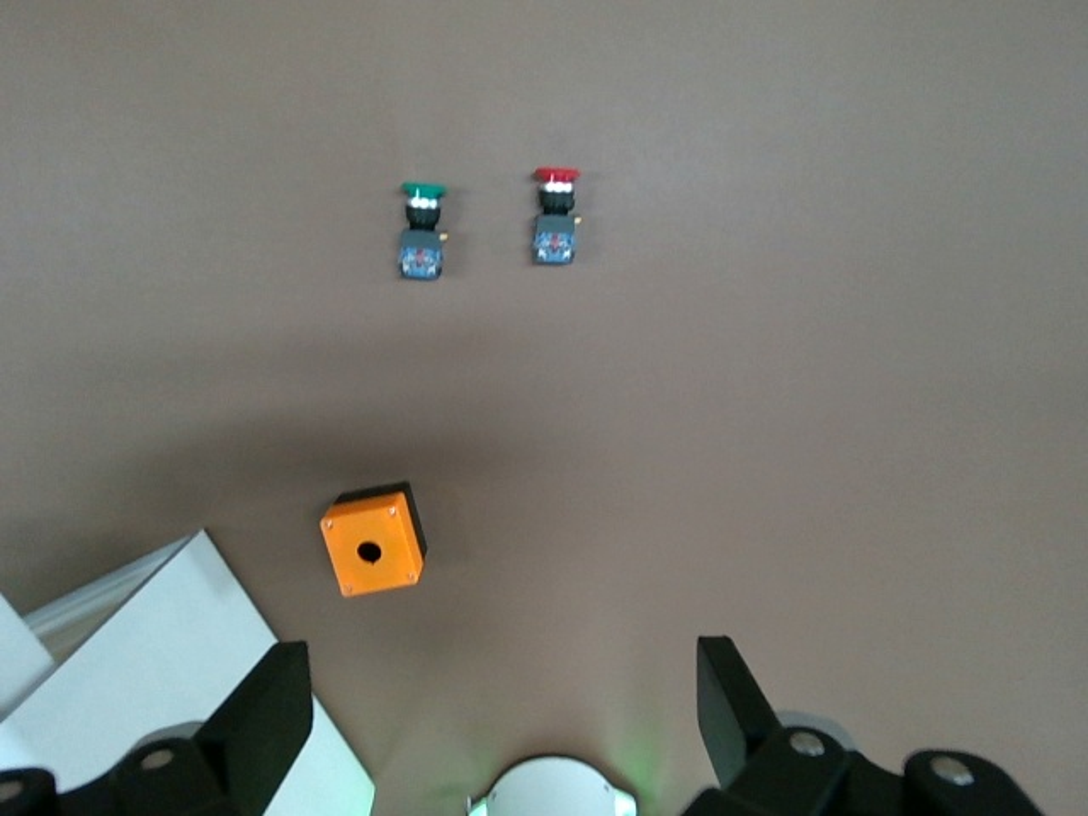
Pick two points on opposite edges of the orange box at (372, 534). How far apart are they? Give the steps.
Actual size ~ 9.7 cm
Opposite edges: (363, 489), (384, 589)
Size in the image = sqrt((384 - 363)**2 + (589 - 489)**2) = 102 px
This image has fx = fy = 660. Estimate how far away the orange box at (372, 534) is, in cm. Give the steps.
Depth = focal length * actual size / size in the image = 660 * 9.7 / 102 = 62.8 cm
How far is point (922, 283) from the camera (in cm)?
60.2
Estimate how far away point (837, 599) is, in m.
0.691
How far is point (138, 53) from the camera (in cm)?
53.8
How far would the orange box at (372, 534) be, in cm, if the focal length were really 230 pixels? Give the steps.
Depth = focal length * actual size / size in the image = 230 * 9.7 / 102 = 21.9 cm
